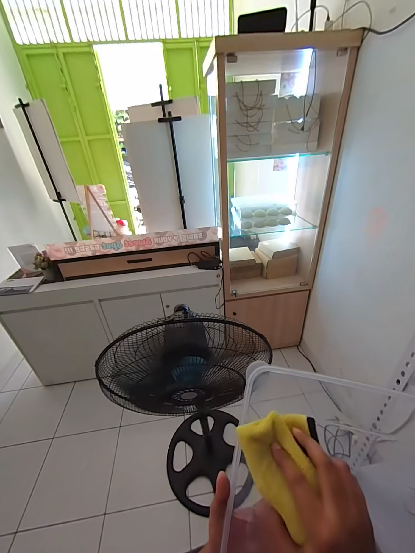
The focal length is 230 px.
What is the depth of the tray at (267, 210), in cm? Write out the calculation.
Edge pixels: (231, 213), (296, 208)
Real size ≈ 42.9 cm
Apparent size = √((296 − 231)² + (213 − 208)²) = 65 px
Depth = focal length × real size ÷ apparent size = 230 × 42.9 ÷ 65 = 151.8 cm
